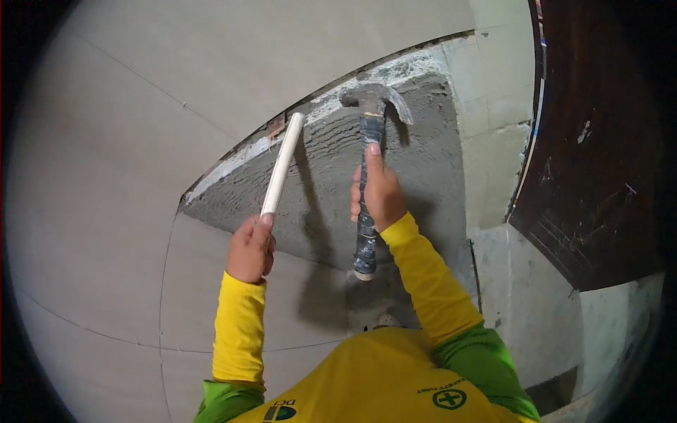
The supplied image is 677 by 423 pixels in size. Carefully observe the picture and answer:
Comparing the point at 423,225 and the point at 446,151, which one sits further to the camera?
the point at 423,225

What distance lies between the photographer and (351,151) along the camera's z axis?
1.430 ft

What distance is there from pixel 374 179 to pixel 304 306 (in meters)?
1.06

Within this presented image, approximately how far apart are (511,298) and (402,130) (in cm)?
123.1

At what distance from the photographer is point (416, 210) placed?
0.71m

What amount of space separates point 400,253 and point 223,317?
0.29m

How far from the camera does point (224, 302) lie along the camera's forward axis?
10.68 inches

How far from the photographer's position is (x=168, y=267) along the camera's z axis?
581 mm

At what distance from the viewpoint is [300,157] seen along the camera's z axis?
0.45 metres

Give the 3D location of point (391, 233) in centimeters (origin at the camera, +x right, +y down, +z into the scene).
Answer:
(7.5, 2.9, 30.9)

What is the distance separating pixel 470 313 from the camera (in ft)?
0.92

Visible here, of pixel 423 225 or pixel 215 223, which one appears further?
pixel 423 225

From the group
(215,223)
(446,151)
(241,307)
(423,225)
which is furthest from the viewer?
(423,225)

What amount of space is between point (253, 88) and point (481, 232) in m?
1.33

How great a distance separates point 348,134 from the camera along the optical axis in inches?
15.40

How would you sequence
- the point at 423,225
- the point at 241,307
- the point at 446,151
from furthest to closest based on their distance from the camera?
the point at 423,225 → the point at 446,151 → the point at 241,307

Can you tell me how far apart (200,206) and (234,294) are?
50.3cm

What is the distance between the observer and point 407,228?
0.30 metres

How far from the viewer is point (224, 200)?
59.3 centimetres

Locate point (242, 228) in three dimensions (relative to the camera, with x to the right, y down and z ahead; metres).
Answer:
(-0.152, 0.024, 0.317)

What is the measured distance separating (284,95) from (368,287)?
4.390 feet

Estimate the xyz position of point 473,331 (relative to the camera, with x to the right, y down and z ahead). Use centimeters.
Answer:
(20.6, 18.3, 25.4)

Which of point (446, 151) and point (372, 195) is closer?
point (372, 195)
